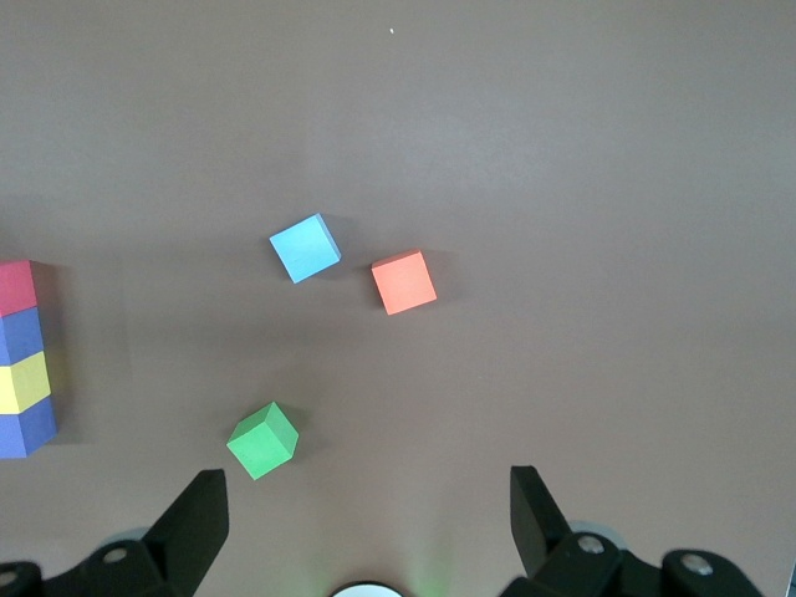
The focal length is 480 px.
### If I wanted my jaws lined up with the blue block located at [305, 248], how far would I slide sideways? Roughly is fine.
0.10 m to the left

### Break down the path from the hand to the orange cube into its three gripper-frame parts. Roughly is fine.
0.02 m to the right; 0.04 m up; 0.41 m forward

### Looking at this photo, what's the depth of the blue block located at [305, 248]? Roughly is fine.
Approx. 0.56 m

